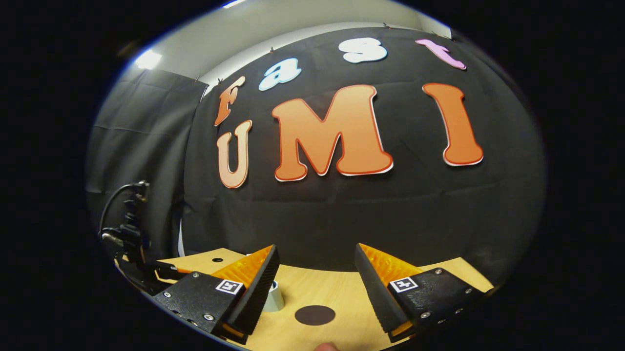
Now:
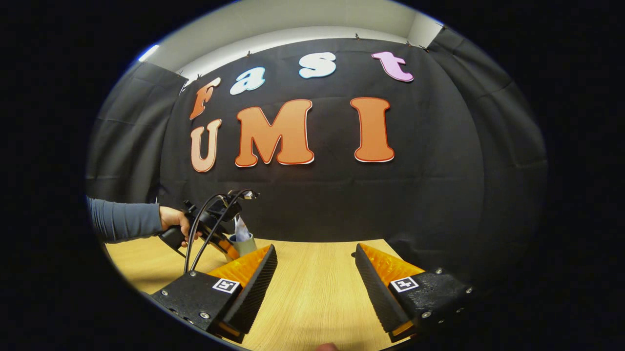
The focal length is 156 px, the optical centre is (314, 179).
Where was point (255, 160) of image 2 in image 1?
[303, 171]
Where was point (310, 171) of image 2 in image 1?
[386, 183]
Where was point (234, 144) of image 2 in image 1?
[271, 151]
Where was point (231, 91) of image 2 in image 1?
[260, 88]
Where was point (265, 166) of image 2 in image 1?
[320, 179]
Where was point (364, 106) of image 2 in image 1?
[440, 92]
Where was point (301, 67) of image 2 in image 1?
[343, 52]
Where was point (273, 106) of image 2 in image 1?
[321, 96]
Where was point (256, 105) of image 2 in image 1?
[296, 97]
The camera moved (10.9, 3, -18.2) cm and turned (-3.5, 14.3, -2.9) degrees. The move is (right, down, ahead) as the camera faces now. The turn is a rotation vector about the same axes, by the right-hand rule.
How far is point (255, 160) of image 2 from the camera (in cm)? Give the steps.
Match in image 1: (303, 171)
Lens distortion: small
Corrected for the turn = (303, 171) rotated by (3.5, -14.3, 2.9) degrees = (263, 159)
Shift in x = 263 − 255 = 8 px, too small to triangulate
Estimated depth ≈ 63.1 cm
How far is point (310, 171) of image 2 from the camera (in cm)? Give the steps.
Match in image 1: (386, 183)
Lens distortion: too large to triangulate
Estimated depth ≈ 58.9 cm
